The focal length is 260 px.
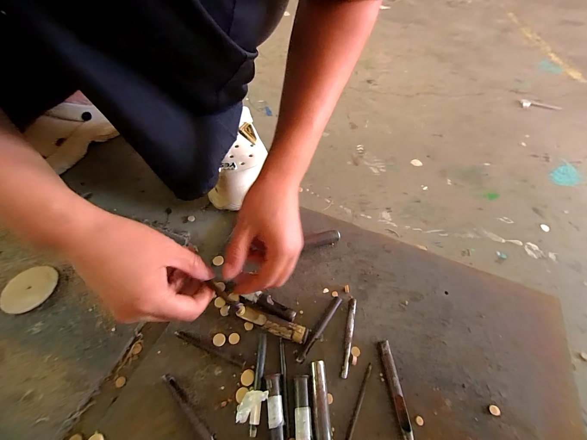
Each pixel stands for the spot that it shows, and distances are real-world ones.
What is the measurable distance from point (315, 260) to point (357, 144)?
27.7 centimetres

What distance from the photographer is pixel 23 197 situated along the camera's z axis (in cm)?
18.5

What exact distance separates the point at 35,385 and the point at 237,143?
35.8 cm

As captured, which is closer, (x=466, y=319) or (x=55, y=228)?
(x=55, y=228)

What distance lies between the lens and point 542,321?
12.54 inches

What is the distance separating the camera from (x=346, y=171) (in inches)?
18.31

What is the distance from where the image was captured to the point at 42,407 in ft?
0.806

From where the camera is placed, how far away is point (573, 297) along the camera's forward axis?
0.340 metres

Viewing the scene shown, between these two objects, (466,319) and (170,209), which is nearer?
(466,319)

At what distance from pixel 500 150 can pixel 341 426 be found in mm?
564

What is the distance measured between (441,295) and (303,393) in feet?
0.684

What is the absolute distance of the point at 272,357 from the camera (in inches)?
10.89

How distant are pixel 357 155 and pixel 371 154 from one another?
0.028 meters

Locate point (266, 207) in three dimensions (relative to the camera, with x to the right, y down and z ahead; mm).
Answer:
(-25, -12, 246)

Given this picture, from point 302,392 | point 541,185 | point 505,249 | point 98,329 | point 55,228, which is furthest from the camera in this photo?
point 541,185

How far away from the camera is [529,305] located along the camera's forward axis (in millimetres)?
331

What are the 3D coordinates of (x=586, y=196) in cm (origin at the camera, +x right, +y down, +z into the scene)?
(51.4, -4.0, 45.0)

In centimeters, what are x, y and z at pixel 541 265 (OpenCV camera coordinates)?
(35.7, 6.6, 37.0)

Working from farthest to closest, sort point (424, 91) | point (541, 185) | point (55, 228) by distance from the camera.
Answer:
point (424, 91) > point (541, 185) > point (55, 228)

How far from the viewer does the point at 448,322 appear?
1.011 feet

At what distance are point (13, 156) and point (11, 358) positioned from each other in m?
0.225

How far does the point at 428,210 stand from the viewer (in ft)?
1.381
